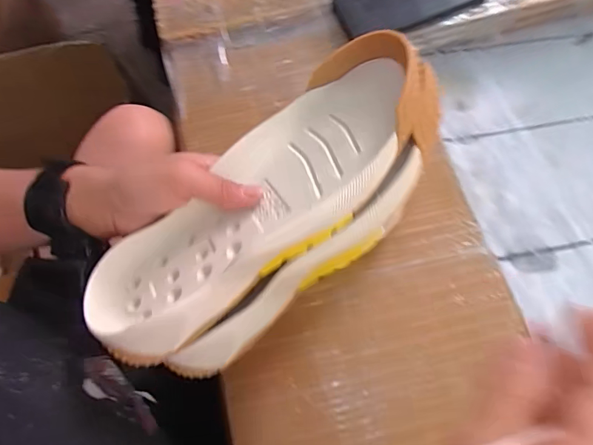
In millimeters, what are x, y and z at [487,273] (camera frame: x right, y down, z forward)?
(170, 45, 397)

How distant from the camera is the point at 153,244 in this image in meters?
0.29

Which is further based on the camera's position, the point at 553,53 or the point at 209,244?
the point at 553,53

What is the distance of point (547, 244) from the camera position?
0.44m

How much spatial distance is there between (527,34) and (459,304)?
0.38 m

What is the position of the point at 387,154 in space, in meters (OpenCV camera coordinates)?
(0.051, -0.038, 0.251)

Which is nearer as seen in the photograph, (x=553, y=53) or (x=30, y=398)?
(x=30, y=398)

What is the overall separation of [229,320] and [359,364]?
0.16m

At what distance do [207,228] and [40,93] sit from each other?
2.652 feet

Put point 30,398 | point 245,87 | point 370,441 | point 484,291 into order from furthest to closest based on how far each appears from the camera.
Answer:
point 245,87 → point 484,291 → point 370,441 → point 30,398

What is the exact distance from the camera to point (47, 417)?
0.25 meters

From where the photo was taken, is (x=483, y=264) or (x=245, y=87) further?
(x=245, y=87)

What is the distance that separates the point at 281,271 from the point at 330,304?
0.485 feet

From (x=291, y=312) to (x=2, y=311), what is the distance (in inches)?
8.60

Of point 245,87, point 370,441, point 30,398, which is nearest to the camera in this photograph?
point 30,398

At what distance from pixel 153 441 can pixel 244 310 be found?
0.13m

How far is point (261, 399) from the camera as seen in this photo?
0.37 meters

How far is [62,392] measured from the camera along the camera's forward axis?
26.9cm

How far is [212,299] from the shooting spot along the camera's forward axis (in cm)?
25.2

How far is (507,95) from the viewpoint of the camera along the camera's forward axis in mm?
529

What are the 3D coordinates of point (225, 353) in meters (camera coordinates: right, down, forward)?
(-0.044, 0.082, 0.277)

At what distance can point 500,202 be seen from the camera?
0.47 m

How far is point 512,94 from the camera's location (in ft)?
1.74
